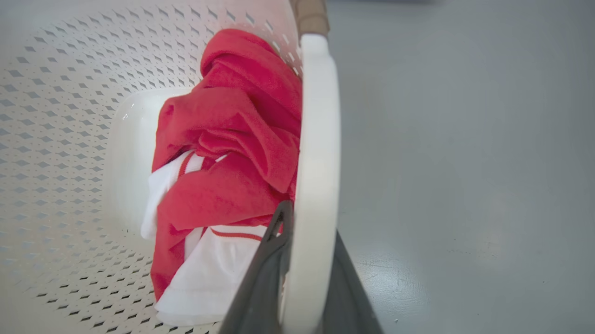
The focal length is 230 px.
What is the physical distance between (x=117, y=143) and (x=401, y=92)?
34.1 centimetres

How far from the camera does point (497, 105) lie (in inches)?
11.35

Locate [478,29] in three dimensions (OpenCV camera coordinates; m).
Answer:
(0.252, -0.194, 0.304)

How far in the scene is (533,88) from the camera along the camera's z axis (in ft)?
0.96

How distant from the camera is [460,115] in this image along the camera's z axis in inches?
11.35

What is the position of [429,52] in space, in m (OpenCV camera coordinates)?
(0.176, -0.155, 0.298)

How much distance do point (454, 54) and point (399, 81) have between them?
0.289 feet

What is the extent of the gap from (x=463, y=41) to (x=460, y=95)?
3.10 inches

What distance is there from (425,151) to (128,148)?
0.35 meters

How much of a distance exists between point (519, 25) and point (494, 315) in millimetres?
398

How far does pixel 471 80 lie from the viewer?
0.29m

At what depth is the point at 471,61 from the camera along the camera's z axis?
296 mm

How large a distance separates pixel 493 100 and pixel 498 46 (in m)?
0.09

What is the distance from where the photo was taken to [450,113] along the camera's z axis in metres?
0.29

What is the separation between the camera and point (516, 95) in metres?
0.29

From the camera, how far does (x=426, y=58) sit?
0.30 metres

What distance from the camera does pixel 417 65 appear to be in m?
0.30

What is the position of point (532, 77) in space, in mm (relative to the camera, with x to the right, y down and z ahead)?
(325, -126, 298)
